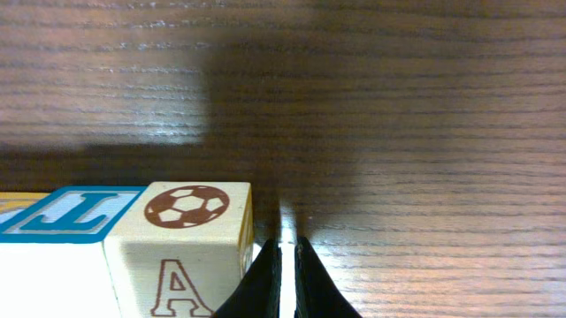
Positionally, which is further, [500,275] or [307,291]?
[500,275]

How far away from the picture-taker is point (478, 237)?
10.0 cm

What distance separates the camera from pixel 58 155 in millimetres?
88

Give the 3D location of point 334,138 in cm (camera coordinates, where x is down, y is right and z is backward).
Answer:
(-0.6, 1.7, -8.8)

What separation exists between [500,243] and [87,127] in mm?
143

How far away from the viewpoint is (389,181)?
93 mm

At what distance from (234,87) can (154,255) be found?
0.163 ft

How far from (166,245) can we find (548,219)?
0.124 metres

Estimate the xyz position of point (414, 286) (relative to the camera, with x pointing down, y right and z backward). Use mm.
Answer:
(48, 50, -105)

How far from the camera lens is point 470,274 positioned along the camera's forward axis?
0.104m

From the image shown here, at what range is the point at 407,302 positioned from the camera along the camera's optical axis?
10.7 centimetres

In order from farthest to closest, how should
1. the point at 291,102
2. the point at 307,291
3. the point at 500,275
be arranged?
the point at 500,275 → the point at 291,102 → the point at 307,291

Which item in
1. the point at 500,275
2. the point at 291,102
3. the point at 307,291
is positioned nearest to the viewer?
the point at 307,291

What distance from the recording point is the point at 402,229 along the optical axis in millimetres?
98

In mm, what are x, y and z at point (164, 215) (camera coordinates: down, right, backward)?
(15, -31, -76)

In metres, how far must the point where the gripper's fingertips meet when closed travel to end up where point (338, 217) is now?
0.025

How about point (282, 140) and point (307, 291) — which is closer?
point (307, 291)

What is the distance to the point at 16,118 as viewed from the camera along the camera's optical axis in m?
0.084

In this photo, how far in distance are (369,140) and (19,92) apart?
10.4cm

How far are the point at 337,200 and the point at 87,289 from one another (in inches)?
2.91

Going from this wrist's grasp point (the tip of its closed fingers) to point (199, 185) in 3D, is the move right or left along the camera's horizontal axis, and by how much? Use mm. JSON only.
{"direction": "left", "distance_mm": 25}

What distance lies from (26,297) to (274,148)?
0.246 ft

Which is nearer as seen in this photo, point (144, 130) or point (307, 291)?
point (307, 291)

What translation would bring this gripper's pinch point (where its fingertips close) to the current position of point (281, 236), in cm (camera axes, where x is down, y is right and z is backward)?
(-0.8, 0.1, -0.3)

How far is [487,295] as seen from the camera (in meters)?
0.107

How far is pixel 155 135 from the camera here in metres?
0.087

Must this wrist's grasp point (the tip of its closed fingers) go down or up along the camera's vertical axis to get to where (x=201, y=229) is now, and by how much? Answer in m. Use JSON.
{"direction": "up", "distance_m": 0.017}
